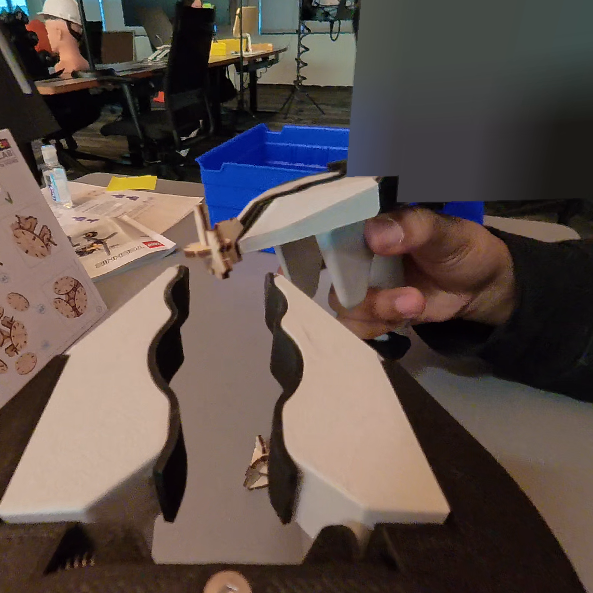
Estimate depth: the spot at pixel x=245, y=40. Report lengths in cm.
About 395.9 cm
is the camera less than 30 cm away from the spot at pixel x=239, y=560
Yes
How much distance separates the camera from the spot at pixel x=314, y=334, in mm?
About 103 mm
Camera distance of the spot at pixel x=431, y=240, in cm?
About 22.7 cm
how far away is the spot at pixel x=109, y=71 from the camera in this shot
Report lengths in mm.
About 2241 mm
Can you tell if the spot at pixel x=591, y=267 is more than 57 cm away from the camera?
No
